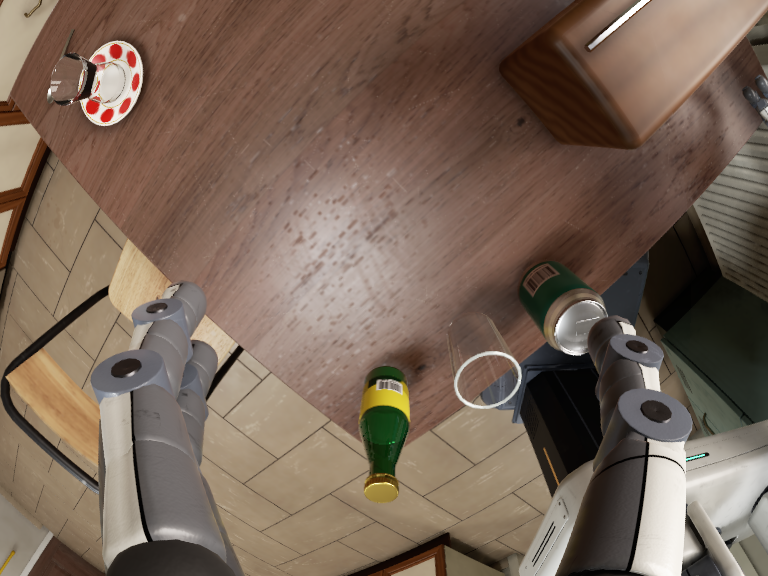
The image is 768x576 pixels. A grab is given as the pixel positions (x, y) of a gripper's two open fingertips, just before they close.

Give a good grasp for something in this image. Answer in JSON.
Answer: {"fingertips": [[80, 118], [103, 41]]}

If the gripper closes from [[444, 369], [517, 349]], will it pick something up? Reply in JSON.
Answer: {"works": true}

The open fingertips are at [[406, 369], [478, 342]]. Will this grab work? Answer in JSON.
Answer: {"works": false, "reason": "finger_hits_object"}

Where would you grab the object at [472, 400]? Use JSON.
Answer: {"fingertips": [[442, 379], [522, 349]]}

